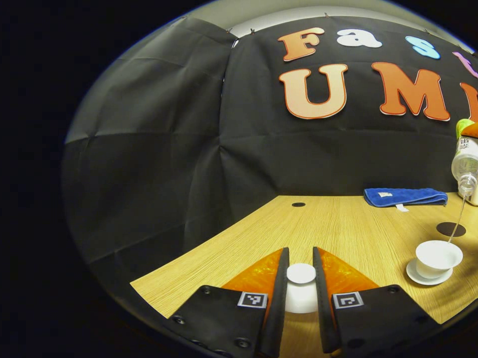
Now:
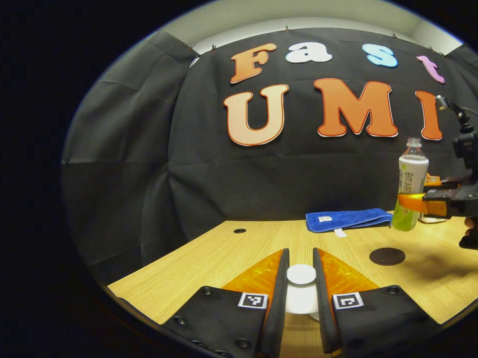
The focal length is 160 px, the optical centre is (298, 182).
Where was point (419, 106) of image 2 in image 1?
[464, 96]
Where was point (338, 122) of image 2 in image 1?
[398, 102]
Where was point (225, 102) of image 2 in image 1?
[281, 77]
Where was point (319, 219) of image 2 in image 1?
[379, 194]
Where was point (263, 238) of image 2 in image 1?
[328, 211]
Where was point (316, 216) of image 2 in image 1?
[375, 191]
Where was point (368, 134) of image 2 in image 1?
[425, 116]
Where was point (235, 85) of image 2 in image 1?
[289, 63]
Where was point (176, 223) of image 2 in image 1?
[225, 198]
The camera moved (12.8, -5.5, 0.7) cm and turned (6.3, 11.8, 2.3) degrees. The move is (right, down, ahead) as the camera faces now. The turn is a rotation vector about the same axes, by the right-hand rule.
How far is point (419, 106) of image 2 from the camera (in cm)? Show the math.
Match in image 1: (464, 96)
Lens distortion: too large to triangulate
Estimated depth ≈ 54.1 cm
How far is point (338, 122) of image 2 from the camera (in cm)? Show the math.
Match in image 1: (398, 102)
Lens distortion: too large to triangulate
Estimated depth ≈ 62.3 cm
